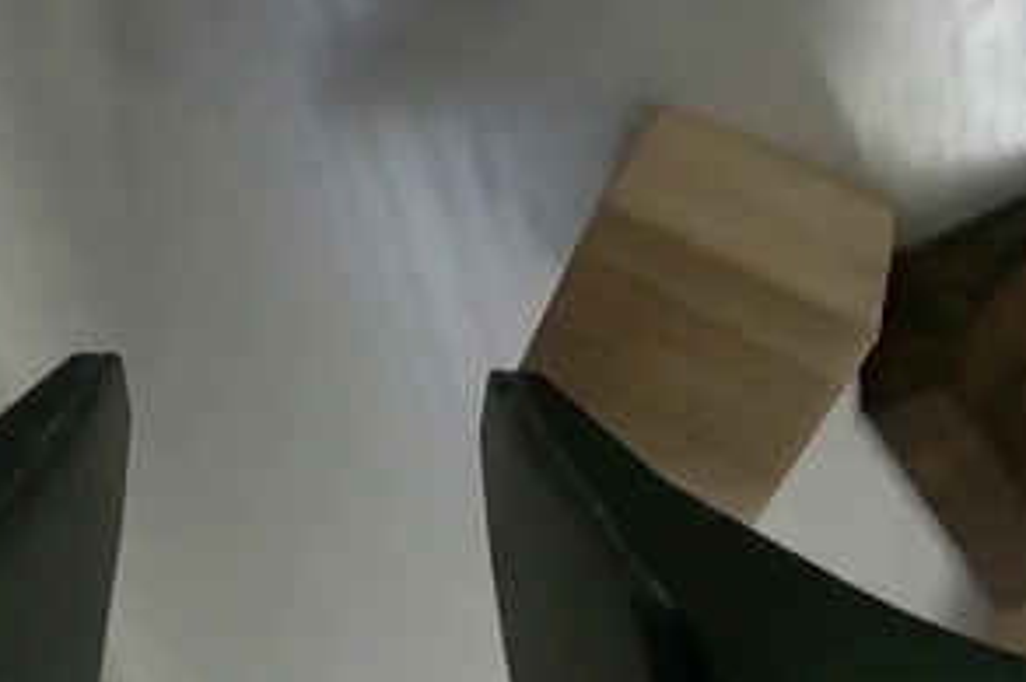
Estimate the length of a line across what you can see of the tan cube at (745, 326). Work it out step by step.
Actual size ≈ 3.1 cm
Endpoints: (579, 243), (851, 380)
Size in the image = √((851 - 579)² + (380 - 243)²) = 305 px
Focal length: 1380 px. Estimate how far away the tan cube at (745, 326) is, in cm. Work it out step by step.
Depth = focal length · actual size / size in the image = 1380 · 3.1 / 305 = 14.0 cm
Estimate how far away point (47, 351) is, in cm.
20.6
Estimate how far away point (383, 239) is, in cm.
18.0
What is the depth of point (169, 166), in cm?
18.5
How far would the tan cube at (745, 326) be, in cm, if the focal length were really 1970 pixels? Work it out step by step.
Depth = focal length · actual size / size in the image = 1970 · 3.1 / 305 = 20.0 cm
